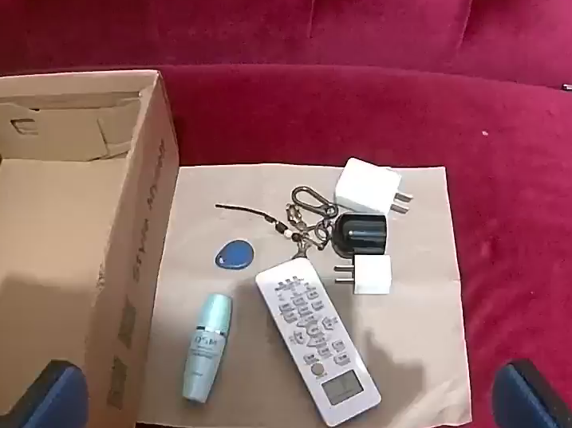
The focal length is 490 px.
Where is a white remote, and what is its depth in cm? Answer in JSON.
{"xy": [315, 343], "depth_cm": 36.6}
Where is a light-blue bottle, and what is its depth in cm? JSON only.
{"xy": [207, 347], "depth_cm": 36.0}
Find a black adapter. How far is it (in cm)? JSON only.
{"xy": [360, 233], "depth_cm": 39.9}
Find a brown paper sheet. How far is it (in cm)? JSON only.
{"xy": [423, 386], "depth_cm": 36.4}
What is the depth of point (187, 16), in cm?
52.4
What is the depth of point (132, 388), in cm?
33.4
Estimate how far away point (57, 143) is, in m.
0.452
